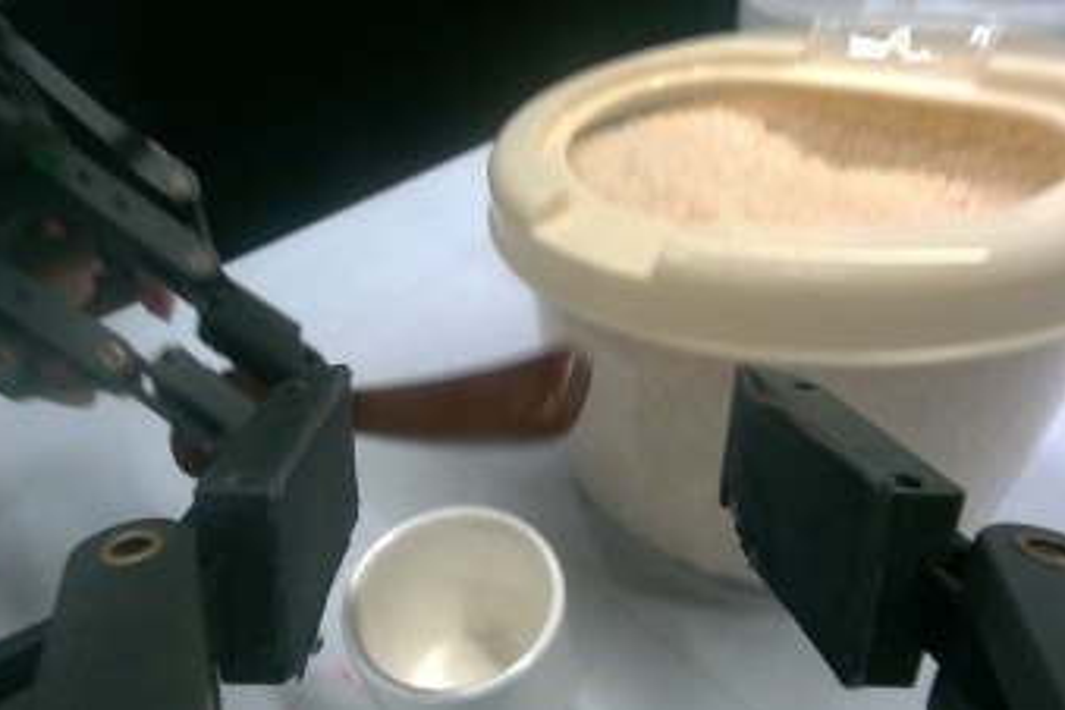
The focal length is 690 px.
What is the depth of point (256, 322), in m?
0.180
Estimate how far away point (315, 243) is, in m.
0.538
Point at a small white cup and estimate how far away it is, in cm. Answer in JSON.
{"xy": [453, 633], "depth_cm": 24.3}
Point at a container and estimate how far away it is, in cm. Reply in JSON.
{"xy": [903, 252], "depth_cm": 14.5}
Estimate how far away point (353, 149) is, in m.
1.244
